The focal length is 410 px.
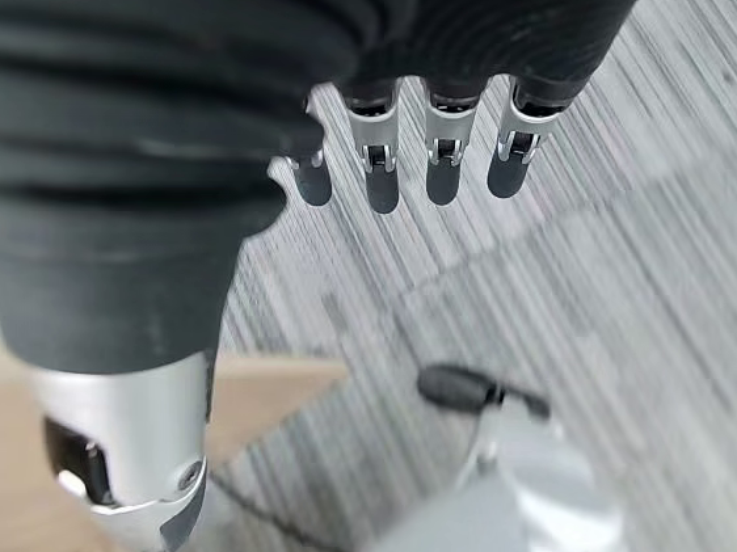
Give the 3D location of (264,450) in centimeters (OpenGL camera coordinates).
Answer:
(-15.8, -26.4, -61.1)

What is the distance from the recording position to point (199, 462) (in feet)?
0.328

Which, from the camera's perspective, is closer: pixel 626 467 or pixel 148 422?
pixel 148 422

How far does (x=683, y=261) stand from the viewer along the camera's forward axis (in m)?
0.610

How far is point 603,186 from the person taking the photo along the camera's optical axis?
2.115 ft

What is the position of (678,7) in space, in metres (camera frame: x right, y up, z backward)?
(0.507, 0.439, -0.692)

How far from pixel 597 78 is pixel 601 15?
748mm

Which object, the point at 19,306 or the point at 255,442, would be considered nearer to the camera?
the point at 19,306

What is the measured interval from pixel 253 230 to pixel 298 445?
60.9cm

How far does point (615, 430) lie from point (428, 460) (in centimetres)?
26.4

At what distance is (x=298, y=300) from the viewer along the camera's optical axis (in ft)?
2.142

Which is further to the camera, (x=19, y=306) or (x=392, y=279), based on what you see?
(x=392, y=279)

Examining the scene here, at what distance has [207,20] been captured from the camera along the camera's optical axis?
1.76 inches

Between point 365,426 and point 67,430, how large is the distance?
572 mm

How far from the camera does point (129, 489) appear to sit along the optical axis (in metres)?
0.084

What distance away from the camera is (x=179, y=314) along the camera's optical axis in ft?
0.198

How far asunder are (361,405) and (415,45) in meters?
0.585

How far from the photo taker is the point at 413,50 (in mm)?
74

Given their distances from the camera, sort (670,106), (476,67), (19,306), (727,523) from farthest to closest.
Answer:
(670,106), (727,523), (476,67), (19,306)

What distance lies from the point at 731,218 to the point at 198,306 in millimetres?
791

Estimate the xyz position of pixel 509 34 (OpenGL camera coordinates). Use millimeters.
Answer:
(24, 41, -72)

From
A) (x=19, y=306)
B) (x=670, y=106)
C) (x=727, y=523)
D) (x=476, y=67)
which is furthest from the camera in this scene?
(x=670, y=106)

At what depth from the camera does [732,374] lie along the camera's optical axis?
0.572 m
